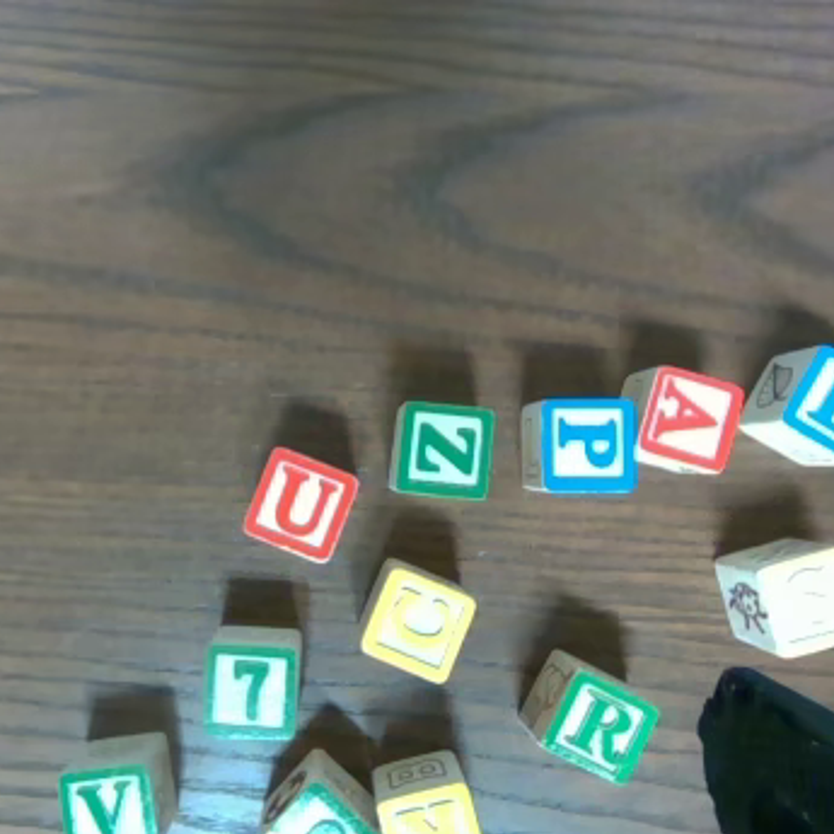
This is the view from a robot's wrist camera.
<question>If we only count the gripper's forward direction, how far is the yellow-faced wooden cube at column 419, row 612 from the fingertips, in cm?</question>
<answer>13.2</answer>
<question>Sideways adjustment for the yellow-faced wooden cube at column 419, row 612, in cm? Use signs: + is left.</question>
<answer>-3.4</answer>
